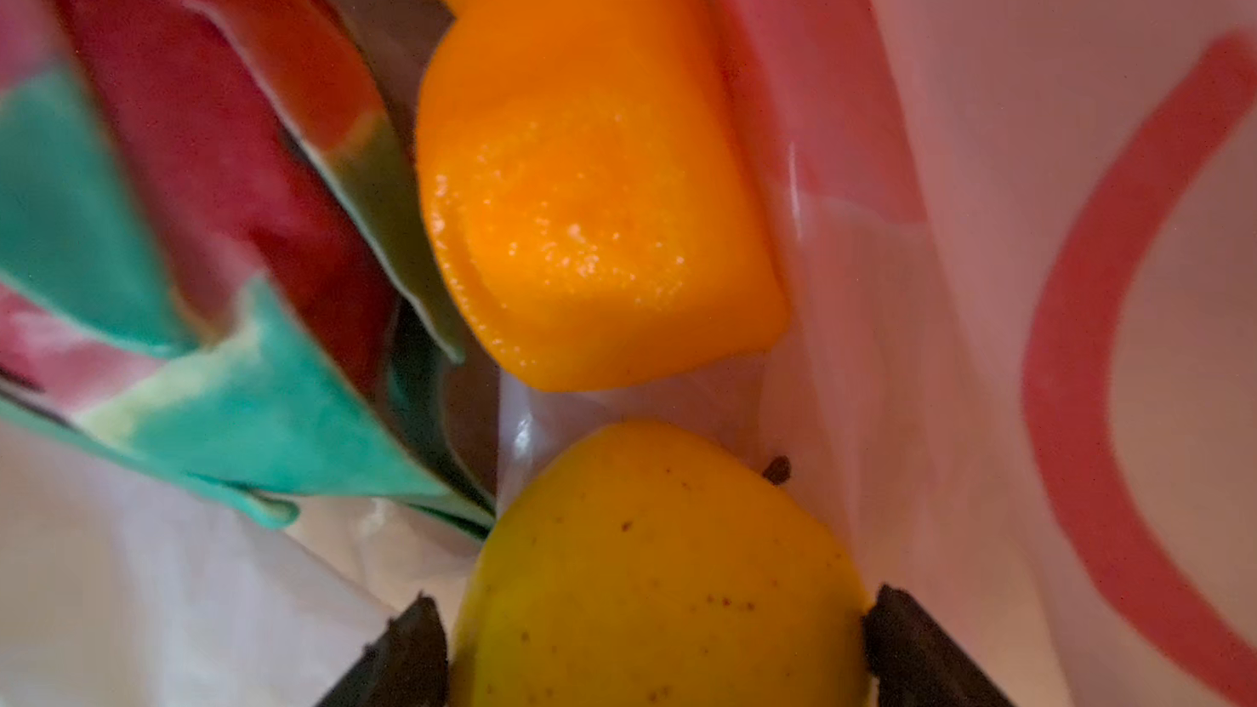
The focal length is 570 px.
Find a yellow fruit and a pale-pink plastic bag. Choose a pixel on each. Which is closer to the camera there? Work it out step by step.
Yellow fruit: pixel (661, 675), depth ≈ 7.9 cm
Pale-pink plastic bag: pixel (1115, 41), depth ≈ 13.9 cm
Depths: 7.9 < 13.9
Answer: yellow fruit
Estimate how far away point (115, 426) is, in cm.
8.0
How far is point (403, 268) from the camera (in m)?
0.100
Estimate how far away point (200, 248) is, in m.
0.080
